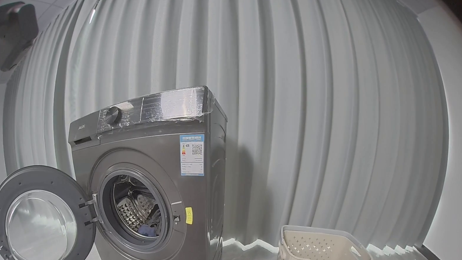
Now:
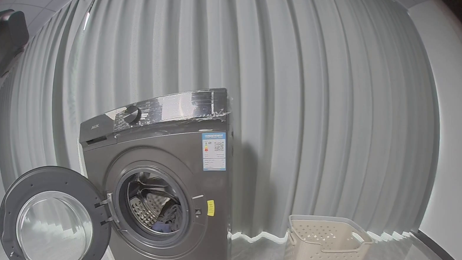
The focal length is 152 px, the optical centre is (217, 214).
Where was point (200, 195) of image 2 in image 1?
[179, 201]
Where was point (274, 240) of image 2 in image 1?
[269, 249]
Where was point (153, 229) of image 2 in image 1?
[138, 232]
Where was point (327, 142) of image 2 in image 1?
[329, 148]
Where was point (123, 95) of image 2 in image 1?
[122, 93]
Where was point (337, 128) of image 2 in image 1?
[340, 133]
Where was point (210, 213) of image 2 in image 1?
[188, 220]
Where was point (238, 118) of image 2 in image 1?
[235, 121]
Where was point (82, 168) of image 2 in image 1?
[71, 167]
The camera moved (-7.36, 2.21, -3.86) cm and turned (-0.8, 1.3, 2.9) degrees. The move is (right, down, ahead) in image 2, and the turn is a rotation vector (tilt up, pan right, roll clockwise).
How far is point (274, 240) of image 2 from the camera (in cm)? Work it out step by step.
In image 1: (269, 249)
Lens distortion: small
Without the rotation = (269, 249) rotated by (0.8, -1.3, -2.9) degrees = (267, 244)
Disparity in x = 267 - 274 = -7 px, too small to triangulate
Depth by eye: about 114.2 cm
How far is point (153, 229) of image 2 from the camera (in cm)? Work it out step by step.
In image 1: (138, 232)
Lens distortion: too large to triangulate
Depth by eye: about 69.0 cm
